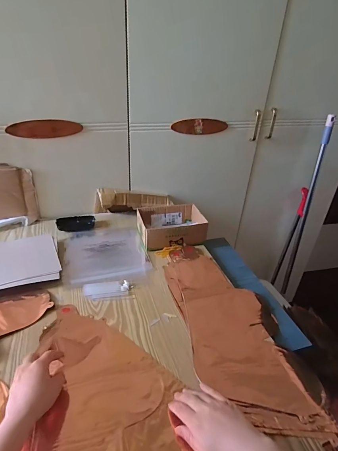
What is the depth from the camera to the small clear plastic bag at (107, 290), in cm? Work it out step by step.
Edges: (82, 291), (133, 286)
Physical size across the line of sight ≈ 11.5 cm
Apparent size = √((133 − 82)² + (291 − 286)²) = 51 px
Focal length ≈ 290 px
Depth = focal length × physical size / apparent size = 290 × 11.5 / 51 = 65.4 cm
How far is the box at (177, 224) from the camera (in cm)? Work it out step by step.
Edges: (137, 228), (208, 222)
Physical size across the line of sight ≈ 20.5 cm
Apparent size = √((208 − 137)² + (228 − 222)²) = 71 px
Depth = focal length × physical size / apparent size = 290 × 20.5 / 71 = 83.7 cm
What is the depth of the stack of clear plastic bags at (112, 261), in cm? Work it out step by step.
Edges: (62, 263), (147, 254)
Physical size across the line of sight ≈ 23.2 cm
Apparent size = √((147 − 62)² + (263 − 254)²) = 85 px
Depth = focal length × physical size / apparent size = 290 × 23.2 / 85 = 79.2 cm
